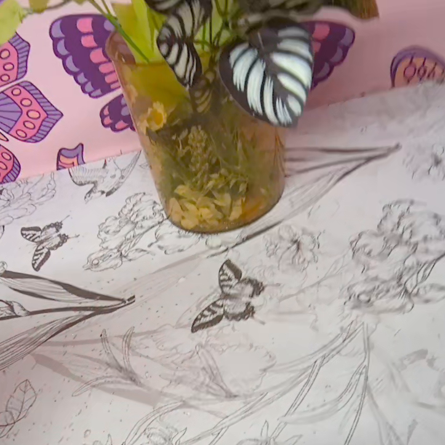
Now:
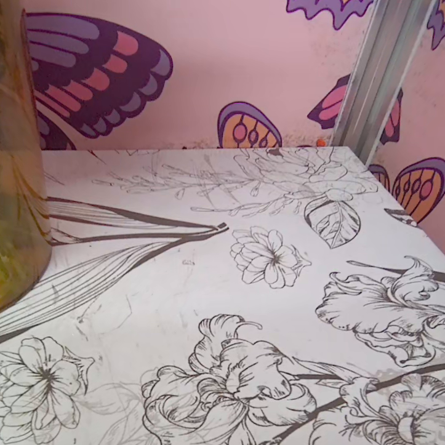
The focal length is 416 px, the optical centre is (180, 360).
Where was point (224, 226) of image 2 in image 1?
[398, 146]
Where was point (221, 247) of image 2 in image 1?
[396, 161]
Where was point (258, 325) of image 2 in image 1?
[423, 203]
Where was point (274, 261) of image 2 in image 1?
[437, 163]
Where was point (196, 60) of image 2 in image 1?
[374, 26]
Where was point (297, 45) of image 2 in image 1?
out of view
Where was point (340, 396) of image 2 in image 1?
out of view
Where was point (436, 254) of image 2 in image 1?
out of view
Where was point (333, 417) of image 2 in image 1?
out of view
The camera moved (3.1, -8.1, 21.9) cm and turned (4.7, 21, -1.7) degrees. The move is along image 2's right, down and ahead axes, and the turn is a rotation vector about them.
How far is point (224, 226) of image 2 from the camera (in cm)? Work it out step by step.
Same point in image 1: (398, 146)
Lens distortion: small, but non-square pixels can throw off triangulation
Depth: about 31.4 cm
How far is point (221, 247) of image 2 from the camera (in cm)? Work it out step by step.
Same point in image 1: (396, 161)
Lens distortion: small, but non-square pixels can throw off triangulation
Depth: about 29.8 cm
